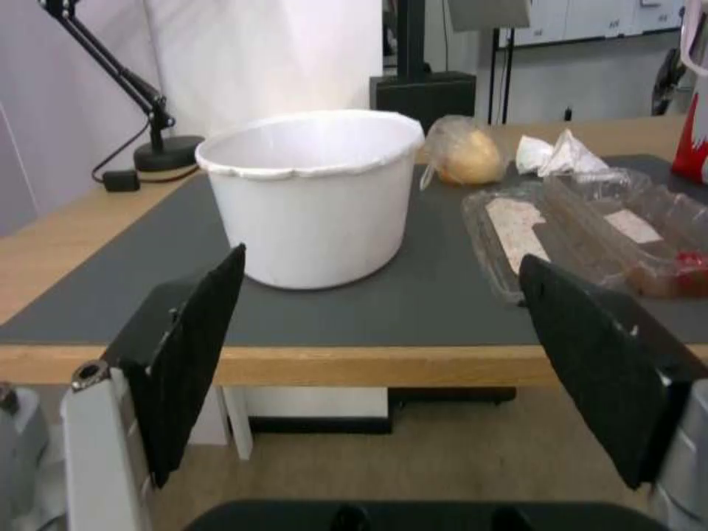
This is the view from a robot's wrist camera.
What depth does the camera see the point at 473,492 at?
It's about 105.6 centimetres away.

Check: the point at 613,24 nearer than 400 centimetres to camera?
yes

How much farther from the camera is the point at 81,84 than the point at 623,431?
Depth difference is 78.2 centimetres.

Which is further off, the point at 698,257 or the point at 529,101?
The farther one is the point at 529,101.

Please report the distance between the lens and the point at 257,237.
I'd say 30.9 centimetres.

